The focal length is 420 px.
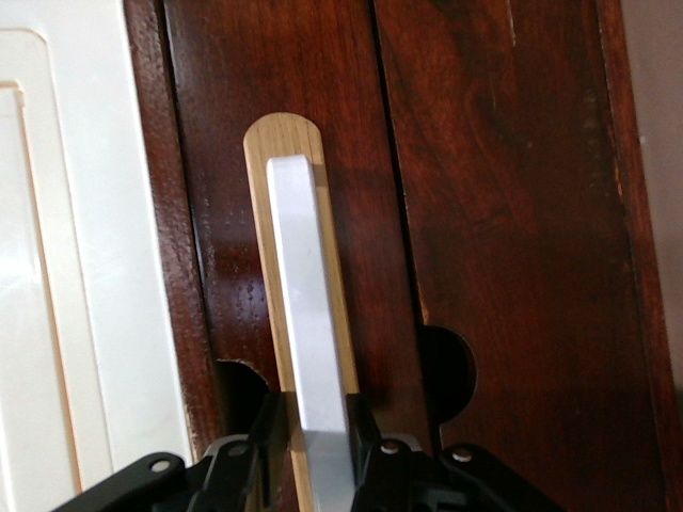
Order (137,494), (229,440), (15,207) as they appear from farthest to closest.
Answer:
(15,207)
(229,440)
(137,494)

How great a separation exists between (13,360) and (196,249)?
7.7cm

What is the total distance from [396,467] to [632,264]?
137 mm

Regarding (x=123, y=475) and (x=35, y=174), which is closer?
(x=123, y=475)

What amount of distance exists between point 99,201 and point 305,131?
8.0cm

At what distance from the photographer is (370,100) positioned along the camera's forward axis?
158 mm

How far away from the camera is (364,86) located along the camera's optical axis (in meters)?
0.158

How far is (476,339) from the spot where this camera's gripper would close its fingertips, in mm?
68

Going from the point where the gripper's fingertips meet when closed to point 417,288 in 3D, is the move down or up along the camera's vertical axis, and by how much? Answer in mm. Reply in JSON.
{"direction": "up", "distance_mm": 42}

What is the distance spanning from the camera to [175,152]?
0.152 metres

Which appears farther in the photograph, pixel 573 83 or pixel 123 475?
pixel 573 83

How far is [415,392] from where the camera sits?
0.164 metres

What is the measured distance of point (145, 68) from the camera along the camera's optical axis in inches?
5.91

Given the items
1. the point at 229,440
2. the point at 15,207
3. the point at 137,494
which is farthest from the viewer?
the point at 15,207

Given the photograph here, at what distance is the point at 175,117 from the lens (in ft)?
0.498

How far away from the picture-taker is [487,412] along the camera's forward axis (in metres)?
0.167

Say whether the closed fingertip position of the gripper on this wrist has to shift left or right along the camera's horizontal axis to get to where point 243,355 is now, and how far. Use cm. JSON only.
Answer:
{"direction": "left", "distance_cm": 2.6}

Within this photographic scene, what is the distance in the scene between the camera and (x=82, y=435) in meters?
0.152

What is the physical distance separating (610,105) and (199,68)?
16.4 cm

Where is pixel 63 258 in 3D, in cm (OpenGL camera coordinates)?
(-10.2, 0.1, -15.0)

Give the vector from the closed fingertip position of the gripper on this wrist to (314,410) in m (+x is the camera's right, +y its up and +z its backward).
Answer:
(0.002, 0.003, 0.026)

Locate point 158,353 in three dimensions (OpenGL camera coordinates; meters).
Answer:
(-0.069, -0.034, -0.154)

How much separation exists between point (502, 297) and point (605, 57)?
10.7 centimetres

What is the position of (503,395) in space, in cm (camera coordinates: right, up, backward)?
(6.5, -5.4, -16.8)

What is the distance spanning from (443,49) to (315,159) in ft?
0.221

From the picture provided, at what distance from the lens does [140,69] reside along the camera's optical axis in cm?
15.0

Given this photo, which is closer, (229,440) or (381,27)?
(229,440)
